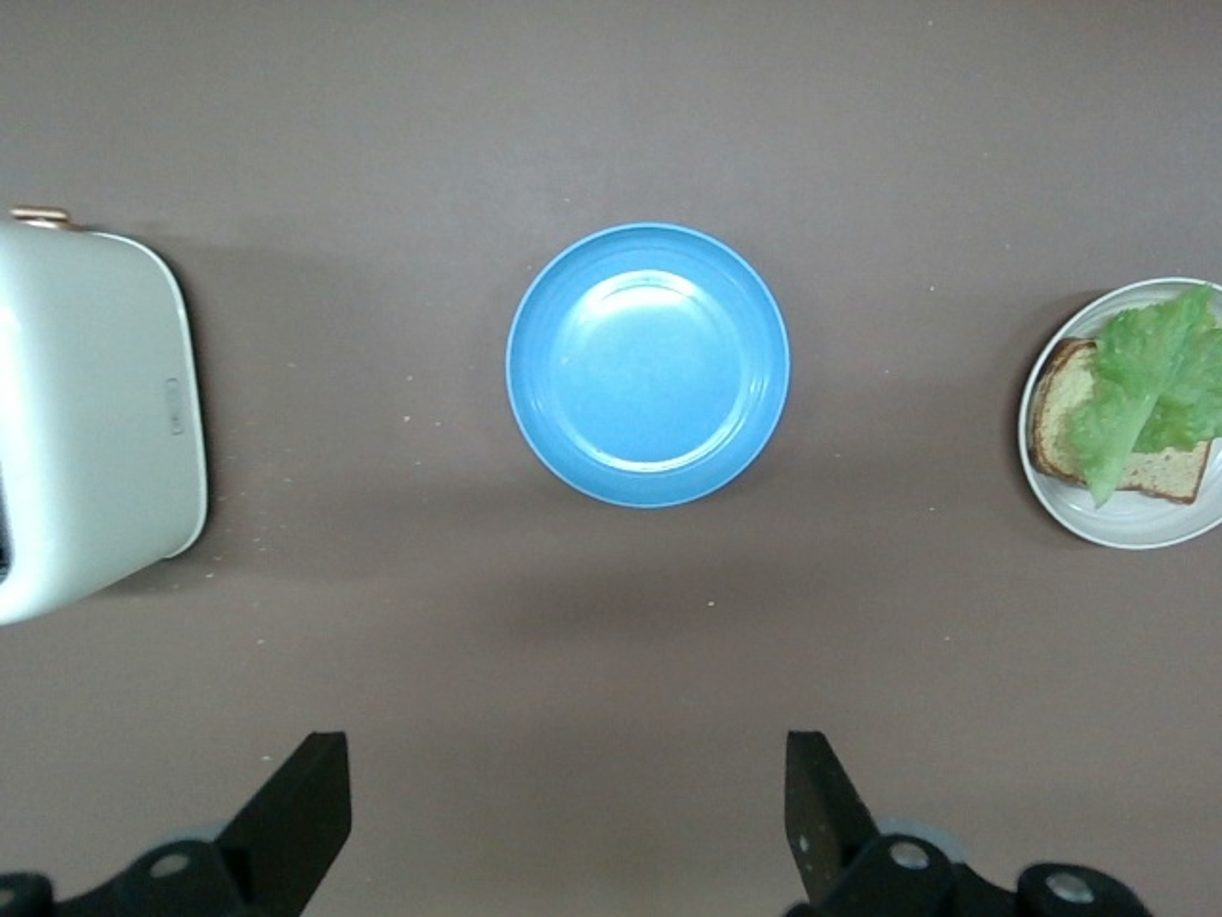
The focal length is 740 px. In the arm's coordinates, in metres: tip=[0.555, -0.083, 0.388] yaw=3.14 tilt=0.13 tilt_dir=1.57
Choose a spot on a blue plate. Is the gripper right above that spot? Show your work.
Blue plate: pixel (646, 354)
Spot straight below the gripper: (602, 436)
Offset right in the picture ≈ 0.033 m
Offset up in the picture ≈ 0.059 m
Picture right, in the arm's axes = (cos(yaw), sin(yaw)) = (cos(3.14), sin(3.14)) = (-1.000, 0.002)
Picture up, in the arm's axes = (-sin(yaw), cos(yaw)) = (-0.002, -1.000)
Move = offset right · picture right + offset up · picture up = 0.033 · (-1.000, 0.002) + 0.059 · (-0.002, -1.000) = (-0.033, -0.059) m
Target = tip + move = (0.555, -0.083) + (-0.033, -0.059) = (0.522, -0.142) m
Distance to move = √((-0.033)² + (-0.059)²) = 0.068 m
Lined up (within 0.02 m)? 0.068 ≥ 0.02, so no
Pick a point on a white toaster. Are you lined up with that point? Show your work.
White toaster: pixel (104, 478)
Spot straight below the gripper: (602, 436)
Offset right in the picture ≈ -0.290 m
Offset up in the picture ≈ 0.003 m
Picture right, in the arm's axes = (cos(yaw), sin(yaw)) = (cos(3.14), sin(3.14)) = (-1.000, 0.002)
Picture up, in the arm's axes = (-sin(yaw), cos(yaw)) = (-0.002, -1.000)
Move = offset right · picture right + offset up · picture up = -0.290 · (-1.000, 0.002) + 0.003 · (-0.002, -1.000) = (0.290, -0.004) m
Target = tip + move = (0.555, -0.083) + (0.290, -0.004) = (0.845, -0.087) m
Distance to move = √(0.290² + (-0.004)²) = 0.290 m
Lined up (within 0.02 m)? 0.290 ≥ 0.02, so no
